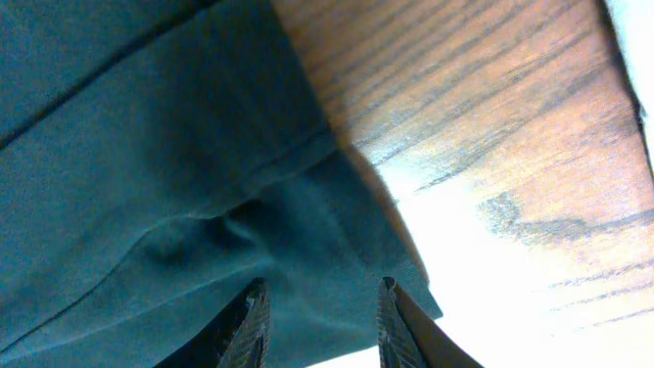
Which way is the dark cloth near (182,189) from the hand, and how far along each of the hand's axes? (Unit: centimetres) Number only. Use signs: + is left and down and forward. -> 5.1, -1.9, 3.5
